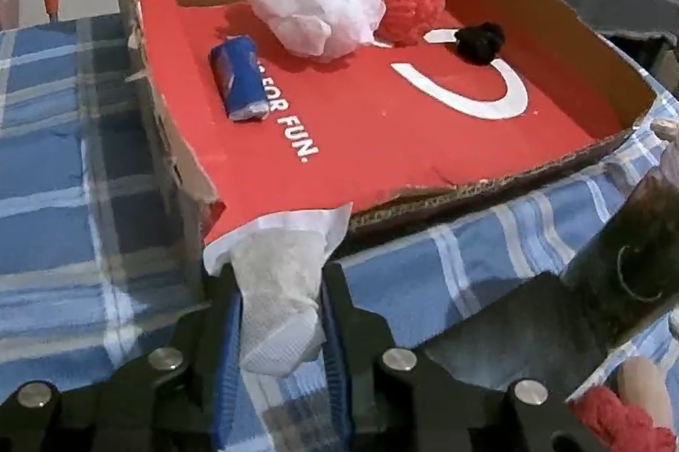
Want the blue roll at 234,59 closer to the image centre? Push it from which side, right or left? left
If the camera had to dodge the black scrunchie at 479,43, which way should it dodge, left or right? left
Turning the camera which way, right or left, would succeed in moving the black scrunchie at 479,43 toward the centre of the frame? right
